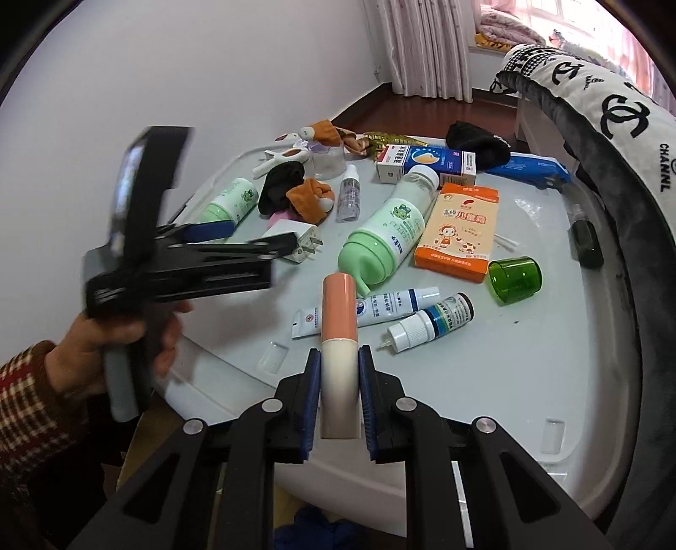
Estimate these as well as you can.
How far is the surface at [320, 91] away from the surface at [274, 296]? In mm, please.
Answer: 1229 millimeters
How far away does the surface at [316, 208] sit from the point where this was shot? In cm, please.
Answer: 26.5 centimeters
